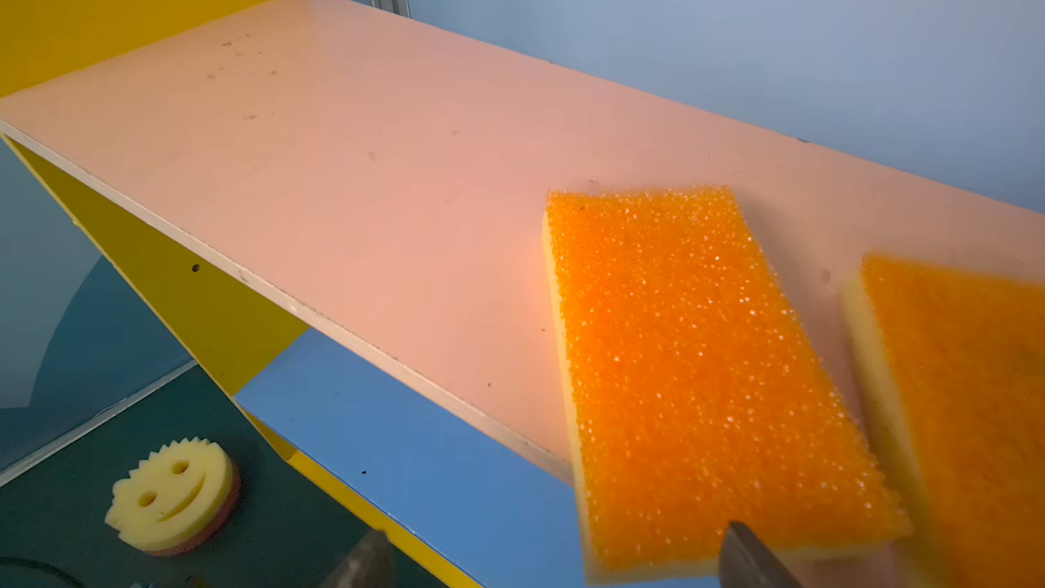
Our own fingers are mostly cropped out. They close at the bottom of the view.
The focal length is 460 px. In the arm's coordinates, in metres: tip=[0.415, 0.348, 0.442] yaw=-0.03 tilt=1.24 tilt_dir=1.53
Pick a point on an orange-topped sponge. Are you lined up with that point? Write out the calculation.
Orange-topped sponge: at (716, 432)
Spot straight below the gripper: (540, 577)
Offset right in the picture ≈ 0.043 m
Offset up in the picture ≈ 0.025 m
Picture right, in the arm's axes = (cos(yaw), sin(yaw)) = (cos(-0.03), sin(-0.03)) = (1.000, -0.030)
Picture up, in the arm's axes = (-sin(yaw), cos(yaw)) = (0.030, 1.000)
Move = offset right · picture right + offset up · picture up = 0.043 · (1.000, -0.030) + 0.025 · (0.030, 1.000) = (0.044, 0.024) m
Target = tip + move = (0.415, 0.348) + (0.044, 0.024) = (0.459, 0.372) m
Distance to move = √(0.044² + 0.024²) = 0.050 m
Lined up (within 0.02 m)? 0.050 ≥ 0.02, so no
